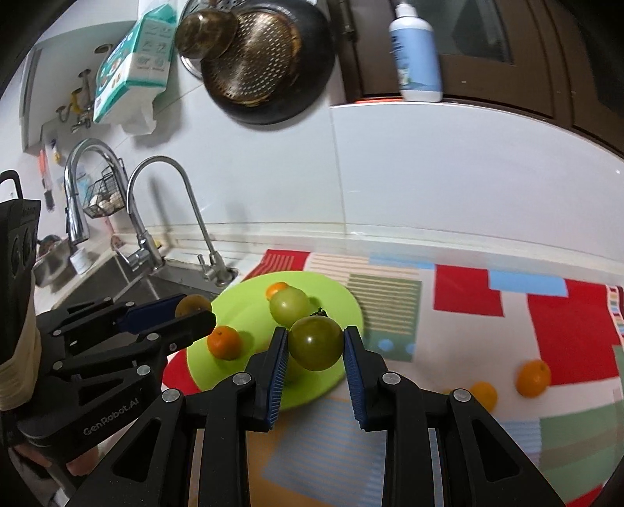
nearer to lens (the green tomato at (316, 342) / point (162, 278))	the green tomato at (316, 342)
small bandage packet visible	no
